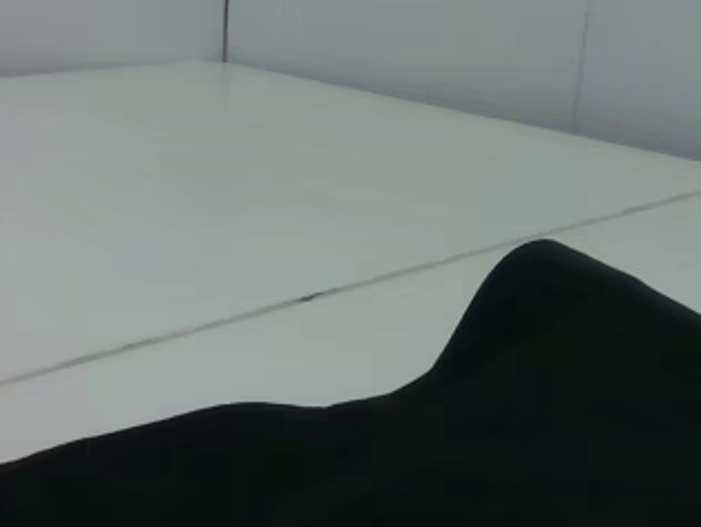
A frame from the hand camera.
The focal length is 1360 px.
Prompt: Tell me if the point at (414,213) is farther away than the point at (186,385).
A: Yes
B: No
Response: A

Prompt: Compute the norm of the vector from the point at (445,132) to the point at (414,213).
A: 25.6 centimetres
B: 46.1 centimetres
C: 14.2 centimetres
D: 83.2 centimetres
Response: A

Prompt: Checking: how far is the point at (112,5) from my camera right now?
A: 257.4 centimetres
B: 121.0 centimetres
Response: B

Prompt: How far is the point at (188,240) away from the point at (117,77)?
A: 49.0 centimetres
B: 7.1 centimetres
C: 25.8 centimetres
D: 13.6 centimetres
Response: A

